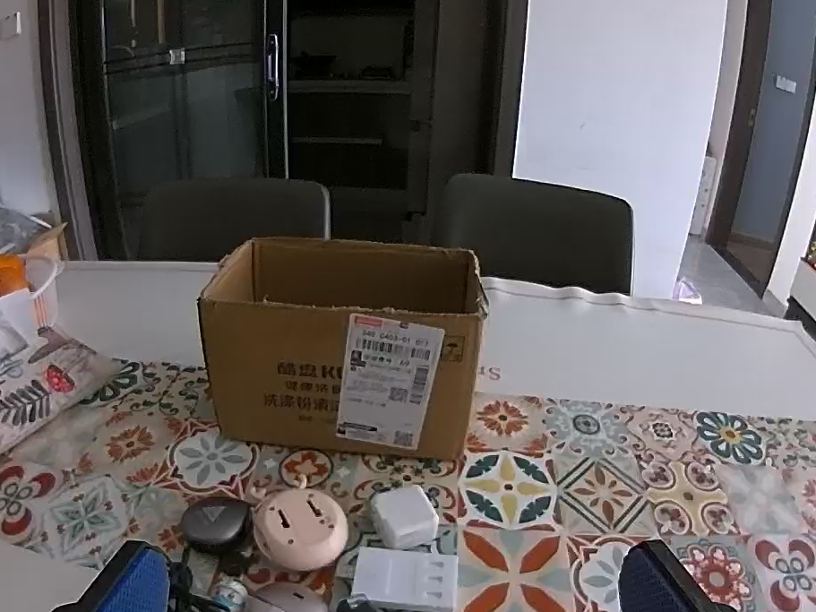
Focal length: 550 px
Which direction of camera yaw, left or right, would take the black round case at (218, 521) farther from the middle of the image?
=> Right.
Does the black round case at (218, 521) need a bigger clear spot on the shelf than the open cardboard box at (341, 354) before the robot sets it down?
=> No.
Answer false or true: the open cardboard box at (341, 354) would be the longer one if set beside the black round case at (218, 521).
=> True.
